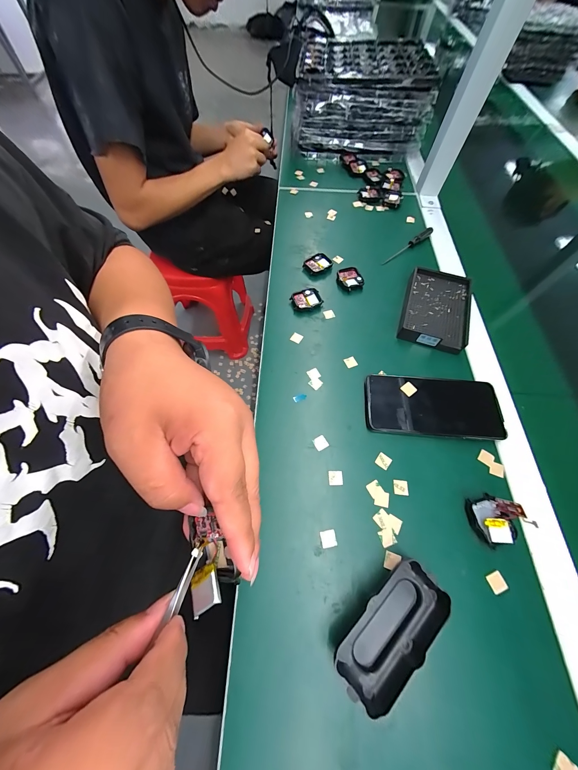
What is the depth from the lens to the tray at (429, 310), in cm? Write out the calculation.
Edge pixels: (446, 273), (429, 347)
Real span parallel to the image plane ~ 11.7 cm
Apparent span = sqrt((446 - 429)**2 + (347 - 273)**2) = 76 px
Focal length ~ 260 px
Distance from the camera = focal length * real span / apparent span = 260 * 11.7 / 76 = 40.0 cm
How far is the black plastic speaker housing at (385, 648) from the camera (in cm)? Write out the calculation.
Edge pixels: (436, 584), (352, 699)
Real span parallel to the image plane ~ 12.7 cm
Apparent span = sqrt((436 - 352)**2 + (699 - 584)**2) = 142 px
Distance from the camera = focal length * real span / apparent span = 260 * 12.7 / 142 = 23.3 cm
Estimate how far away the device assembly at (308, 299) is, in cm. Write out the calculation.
Edge pixels: (292, 305), (320, 295)
Real span parallel to the image plane ~ 4.7 cm
Apparent span = sqrt((320 - 292)**2 + (305 - 295)**2) = 30 px
Distance from the camera = focal length * real span / apparent span = 260 * 4.7 / 30 = 40.7 cm
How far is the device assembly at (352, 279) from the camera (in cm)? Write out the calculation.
Edge pixels: (336, 280), (364, 280)
Real span parallel to the image plane ~ 4.7 cm
Apparent span = 364 - 336 = 28 px
Distance from the camera = focal length * real span / apparent span = 260 * 4.7 / 28 = 43.6 cm
